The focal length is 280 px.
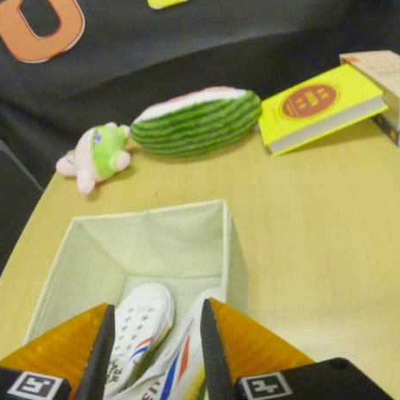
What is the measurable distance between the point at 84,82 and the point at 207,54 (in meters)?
0.388

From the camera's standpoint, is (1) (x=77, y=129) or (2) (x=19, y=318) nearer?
(2) (x=19, y=318)

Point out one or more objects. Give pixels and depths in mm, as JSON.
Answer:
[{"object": "yellow book", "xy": [320, 106], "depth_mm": 521}, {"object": "white fabric storage box", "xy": [115, 252], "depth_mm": 375}, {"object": "watermelon-shaped cushion", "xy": [196, 122], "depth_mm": 556}]

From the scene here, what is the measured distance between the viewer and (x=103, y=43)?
2.199 feet

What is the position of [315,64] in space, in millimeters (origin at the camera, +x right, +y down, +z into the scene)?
(355, -450, 705)

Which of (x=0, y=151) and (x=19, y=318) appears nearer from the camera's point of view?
(x=19, y=318)

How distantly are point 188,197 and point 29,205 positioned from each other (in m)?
0.776

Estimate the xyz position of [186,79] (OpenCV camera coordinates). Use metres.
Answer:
(-0.029, -0.400, 0.761)

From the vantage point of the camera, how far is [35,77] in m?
0.730

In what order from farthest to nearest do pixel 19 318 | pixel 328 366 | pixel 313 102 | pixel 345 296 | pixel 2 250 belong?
pixel 2 250
pixel 313 102
pixel 19 318
pixel 345 296
pixel 328 366

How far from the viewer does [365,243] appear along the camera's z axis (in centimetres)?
37.1

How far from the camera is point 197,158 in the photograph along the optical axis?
638 millimetres

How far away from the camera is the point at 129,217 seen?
309 millimetres

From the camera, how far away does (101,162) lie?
0.625 meters

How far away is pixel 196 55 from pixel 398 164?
0.601 m

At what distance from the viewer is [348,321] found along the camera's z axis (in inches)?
11.76

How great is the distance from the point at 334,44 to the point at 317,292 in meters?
0.763

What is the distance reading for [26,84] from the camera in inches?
29.40
